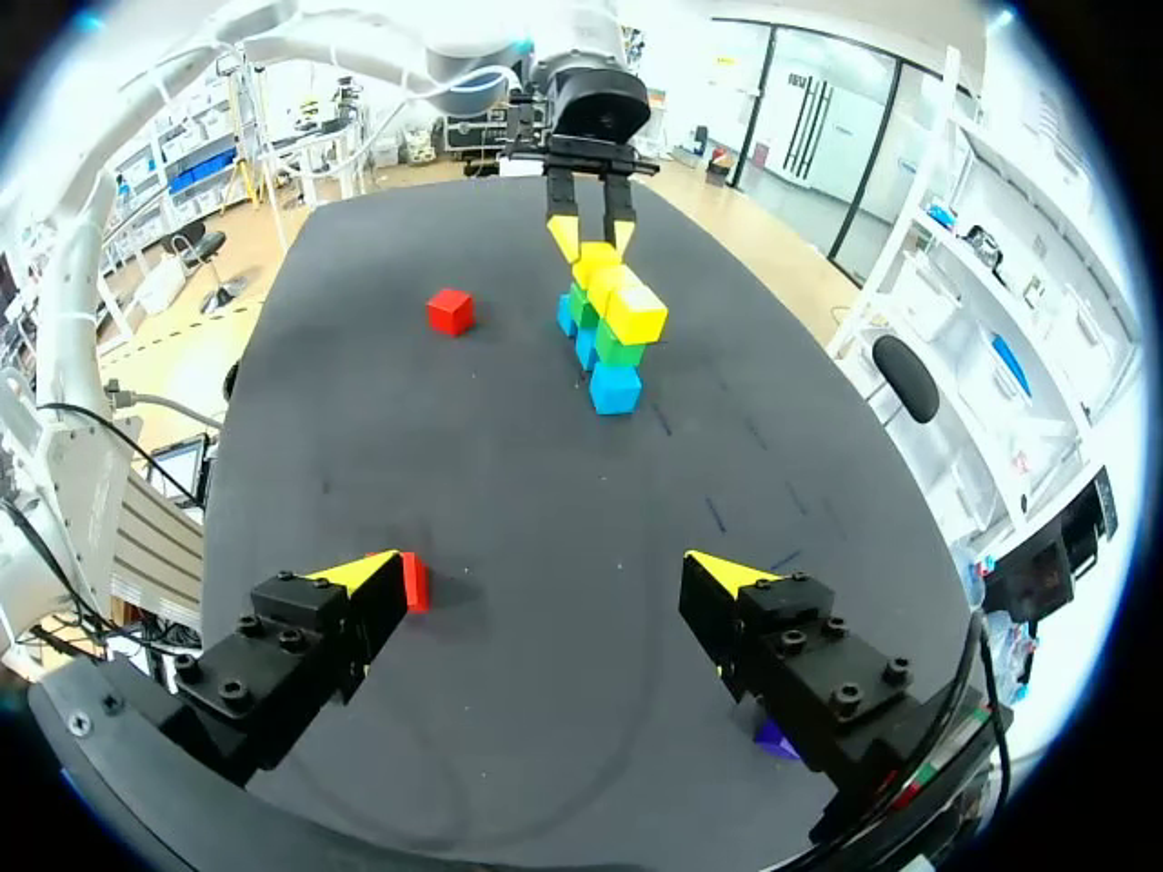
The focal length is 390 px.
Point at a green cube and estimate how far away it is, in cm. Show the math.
Position in the image: (611, 353)
Endpoints: (596, 337), (638, 363)
Span in pixels = √((638 − 596)² + (363 − 337)²) = 49 px
Real span ≈ 3.7 cm
Depth = focal length × real span ÷ span in pixels = 390 × 3.7 ÷ 49 = 29.4 cm
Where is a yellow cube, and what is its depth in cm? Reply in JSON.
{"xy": [636, 313], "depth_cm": 24.5}
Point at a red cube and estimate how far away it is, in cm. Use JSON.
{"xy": [449, 309], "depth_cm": 32.2}
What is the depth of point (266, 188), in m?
2.447
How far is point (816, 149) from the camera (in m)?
2.580
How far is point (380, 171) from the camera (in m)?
2.670
